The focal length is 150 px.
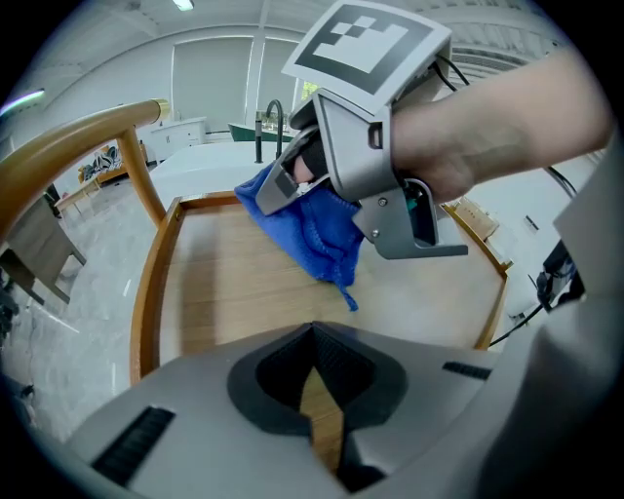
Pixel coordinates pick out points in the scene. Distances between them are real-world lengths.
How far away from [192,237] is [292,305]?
133mm

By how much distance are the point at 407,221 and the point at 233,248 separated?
0.518ft

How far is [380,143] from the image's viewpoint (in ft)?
0.215

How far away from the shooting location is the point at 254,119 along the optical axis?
7.902ft

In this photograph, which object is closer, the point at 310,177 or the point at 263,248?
the point at 310,177

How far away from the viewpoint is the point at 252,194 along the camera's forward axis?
0.152m

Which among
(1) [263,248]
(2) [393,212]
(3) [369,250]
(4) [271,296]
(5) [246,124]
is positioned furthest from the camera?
(5) [246,124]

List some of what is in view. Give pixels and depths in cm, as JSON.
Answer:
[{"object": "cloth", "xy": [314, 233], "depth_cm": 13.9}]

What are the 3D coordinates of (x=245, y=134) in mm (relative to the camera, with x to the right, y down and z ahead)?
(-878, -1552, 1561)

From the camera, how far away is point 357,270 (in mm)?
155

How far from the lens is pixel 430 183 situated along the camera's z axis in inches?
3.24

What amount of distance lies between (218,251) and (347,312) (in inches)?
5.39

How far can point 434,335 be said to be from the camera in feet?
0.382

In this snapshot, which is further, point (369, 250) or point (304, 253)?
point (369, 250)

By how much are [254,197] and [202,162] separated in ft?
2.435

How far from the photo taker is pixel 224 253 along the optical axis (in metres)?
0.135

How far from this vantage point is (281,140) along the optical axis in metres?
0.584

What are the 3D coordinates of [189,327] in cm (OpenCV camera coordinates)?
(-9.4, 6.0, 8.7)
